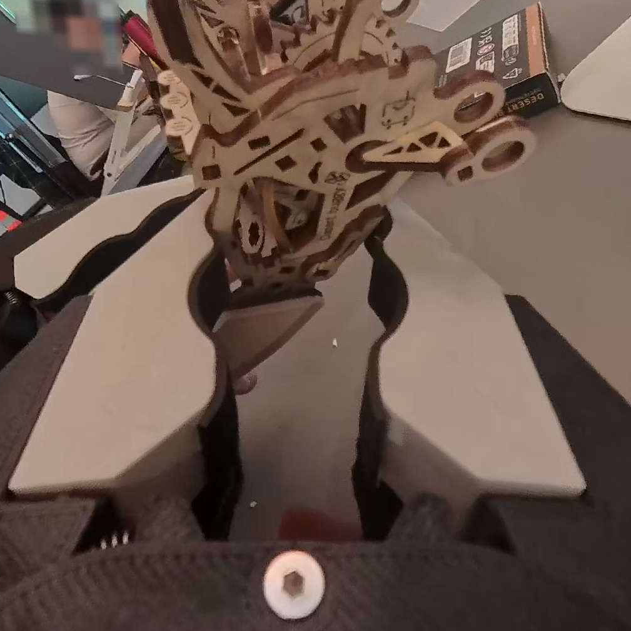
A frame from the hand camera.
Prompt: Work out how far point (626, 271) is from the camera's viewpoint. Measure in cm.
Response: 19.2 cm

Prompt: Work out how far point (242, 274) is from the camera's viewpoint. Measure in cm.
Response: 12.7 cm

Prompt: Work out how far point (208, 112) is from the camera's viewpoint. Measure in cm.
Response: 8.5 cm

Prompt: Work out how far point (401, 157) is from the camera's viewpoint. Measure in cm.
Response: 9.3 cm

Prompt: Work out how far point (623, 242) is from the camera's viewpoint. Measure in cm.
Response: 19.9 cm

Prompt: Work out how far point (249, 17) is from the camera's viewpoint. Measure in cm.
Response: 9.8 cm

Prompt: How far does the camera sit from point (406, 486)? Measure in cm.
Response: 7.8 cm

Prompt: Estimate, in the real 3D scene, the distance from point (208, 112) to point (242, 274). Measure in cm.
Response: 4.9 cm

